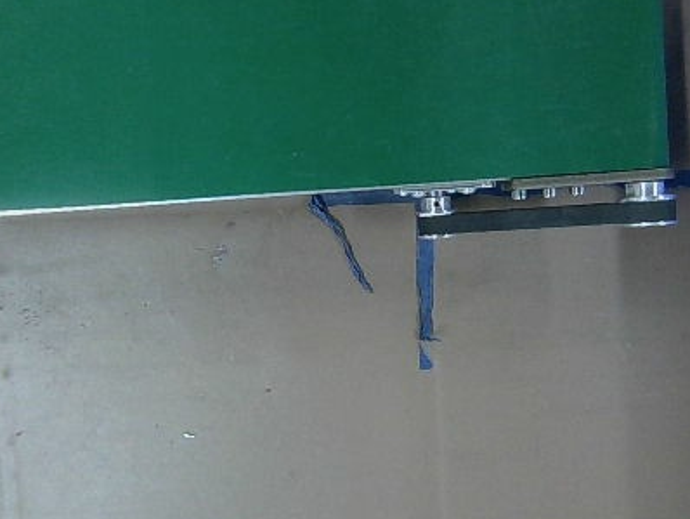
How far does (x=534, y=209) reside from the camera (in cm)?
40.0

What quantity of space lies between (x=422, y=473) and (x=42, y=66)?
30.1 cm

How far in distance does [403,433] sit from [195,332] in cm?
13.4

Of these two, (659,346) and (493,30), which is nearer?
(493,30)

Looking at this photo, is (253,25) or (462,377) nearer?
(253,25)

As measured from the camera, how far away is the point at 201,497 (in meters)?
0.469

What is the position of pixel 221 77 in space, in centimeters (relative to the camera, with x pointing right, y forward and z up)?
(-5.9, 38.4, 8.7)

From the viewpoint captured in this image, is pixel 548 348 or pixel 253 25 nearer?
pixel 253 25

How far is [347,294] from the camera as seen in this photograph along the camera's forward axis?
463 mm

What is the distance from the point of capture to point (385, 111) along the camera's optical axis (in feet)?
1.267

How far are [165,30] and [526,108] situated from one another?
17.6 centimetres

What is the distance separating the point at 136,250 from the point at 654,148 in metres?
0.280

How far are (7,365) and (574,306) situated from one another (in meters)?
0.328

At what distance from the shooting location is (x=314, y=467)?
469 mm

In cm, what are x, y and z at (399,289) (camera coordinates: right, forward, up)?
(3.1, 46.3, -1.7)

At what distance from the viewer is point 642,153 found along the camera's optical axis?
38.9 cm

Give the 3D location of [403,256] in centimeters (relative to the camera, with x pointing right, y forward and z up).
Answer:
(3.3, 46.2, 0.2)

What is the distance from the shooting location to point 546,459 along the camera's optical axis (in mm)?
472

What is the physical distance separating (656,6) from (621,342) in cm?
18.7

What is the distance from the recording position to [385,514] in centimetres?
47.2

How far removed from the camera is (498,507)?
0.473 metres
